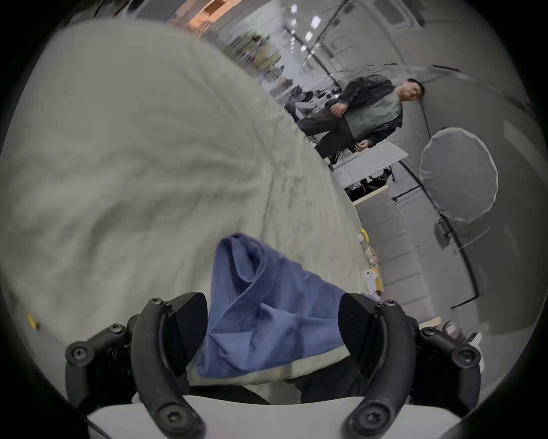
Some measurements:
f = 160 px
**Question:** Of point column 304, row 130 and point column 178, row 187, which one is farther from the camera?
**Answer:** point column 304, row 130

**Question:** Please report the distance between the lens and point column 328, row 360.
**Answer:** around 7.9 in

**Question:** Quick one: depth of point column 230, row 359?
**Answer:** around 3.9 in

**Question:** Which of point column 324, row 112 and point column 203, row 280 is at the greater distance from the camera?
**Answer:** point column 324, row 112

